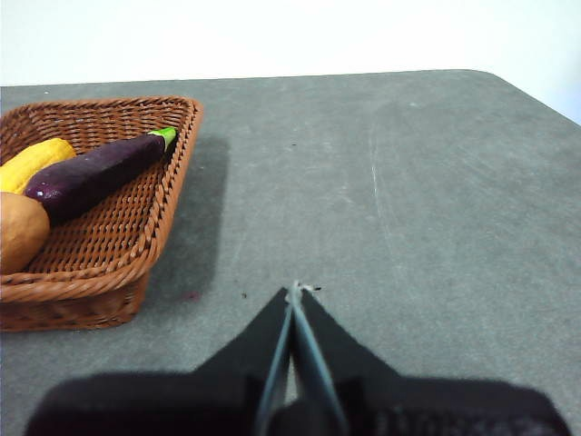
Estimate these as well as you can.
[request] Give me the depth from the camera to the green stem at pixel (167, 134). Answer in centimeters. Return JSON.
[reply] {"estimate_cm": 42.4}
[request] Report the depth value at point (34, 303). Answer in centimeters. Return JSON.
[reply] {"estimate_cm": 23.3}
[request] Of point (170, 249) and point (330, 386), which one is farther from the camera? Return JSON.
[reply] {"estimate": "point (170, 249)"}
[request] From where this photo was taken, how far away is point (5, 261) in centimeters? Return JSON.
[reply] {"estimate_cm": 25.7}
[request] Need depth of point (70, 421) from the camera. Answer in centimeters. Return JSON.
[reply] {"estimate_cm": 5.3}
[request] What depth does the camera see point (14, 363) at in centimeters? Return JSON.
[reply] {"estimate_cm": 24.4}
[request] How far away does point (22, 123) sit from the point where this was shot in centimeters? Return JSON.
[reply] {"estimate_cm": 40.8}
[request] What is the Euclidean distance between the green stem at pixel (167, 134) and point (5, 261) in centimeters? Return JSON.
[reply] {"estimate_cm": 20.7}
